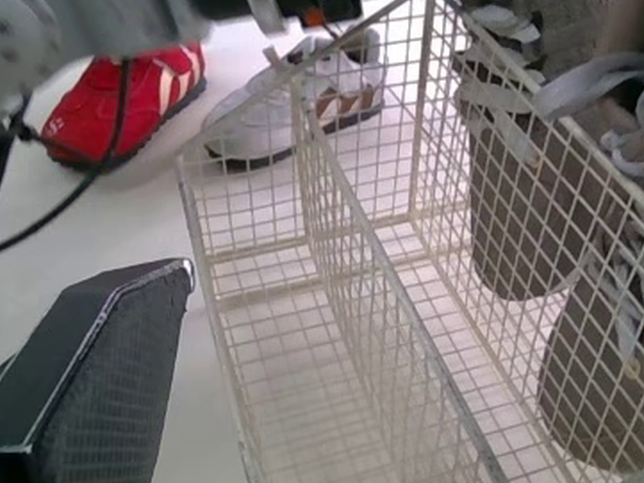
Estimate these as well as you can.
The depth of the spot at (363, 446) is 353 mm.
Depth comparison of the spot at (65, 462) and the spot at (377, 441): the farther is the spot at (377, 441).
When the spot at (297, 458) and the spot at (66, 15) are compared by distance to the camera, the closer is the spot at (66, 15).
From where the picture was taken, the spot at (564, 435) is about 315 mm away.
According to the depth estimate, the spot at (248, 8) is 279 mm from the camera.
